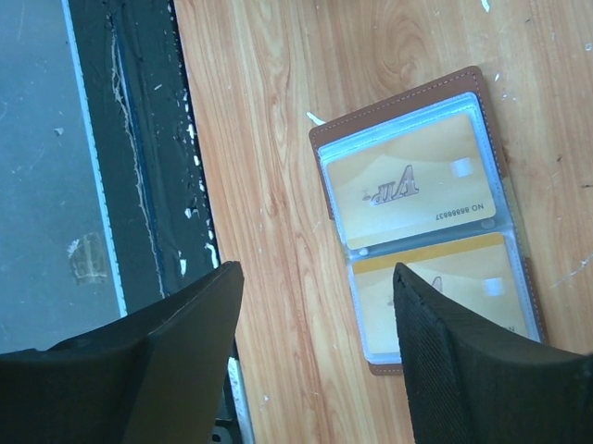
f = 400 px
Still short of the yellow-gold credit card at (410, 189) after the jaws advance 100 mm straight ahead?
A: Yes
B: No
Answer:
B
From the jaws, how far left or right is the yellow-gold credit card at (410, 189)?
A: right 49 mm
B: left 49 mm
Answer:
A
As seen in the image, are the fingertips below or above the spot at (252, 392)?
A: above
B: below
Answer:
A
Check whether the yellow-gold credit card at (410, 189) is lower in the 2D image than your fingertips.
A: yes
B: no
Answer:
B
